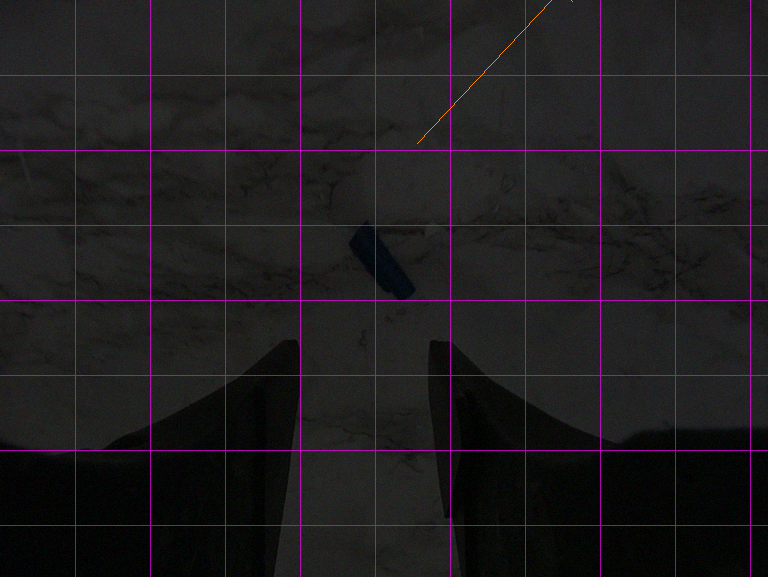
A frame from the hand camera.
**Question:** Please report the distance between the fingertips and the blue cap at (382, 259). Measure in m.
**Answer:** 0.085m.

